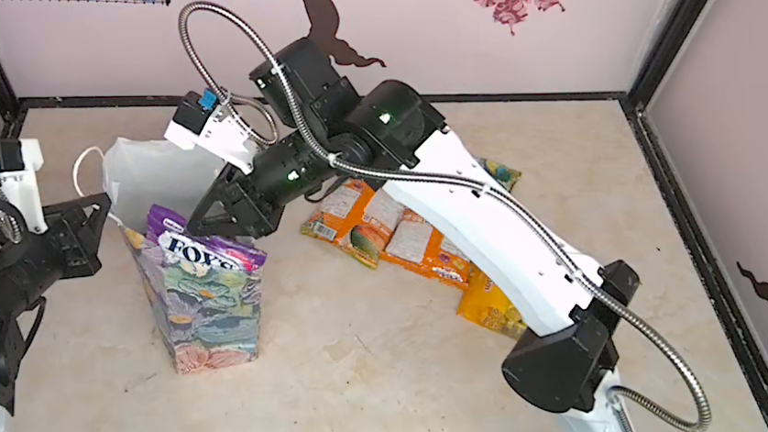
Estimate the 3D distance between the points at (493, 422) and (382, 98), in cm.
53.9
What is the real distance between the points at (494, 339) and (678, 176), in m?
0.525
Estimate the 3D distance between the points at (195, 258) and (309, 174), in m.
0.170
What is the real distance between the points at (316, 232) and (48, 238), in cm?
49.3
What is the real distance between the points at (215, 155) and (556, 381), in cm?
35.1
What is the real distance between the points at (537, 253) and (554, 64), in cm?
81.4
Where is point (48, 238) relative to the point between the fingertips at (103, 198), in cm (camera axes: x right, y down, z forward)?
-2.1, 3.2, -10.1
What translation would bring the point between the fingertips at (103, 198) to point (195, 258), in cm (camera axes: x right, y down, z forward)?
10.0, 6.3, -0.5
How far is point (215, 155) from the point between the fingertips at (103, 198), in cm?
16.5
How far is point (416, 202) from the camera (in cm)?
54.8
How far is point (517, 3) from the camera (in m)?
1.150
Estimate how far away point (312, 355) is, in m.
0.925
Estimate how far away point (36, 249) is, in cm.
59.9
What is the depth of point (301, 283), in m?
0.996
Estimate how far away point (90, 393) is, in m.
0.890
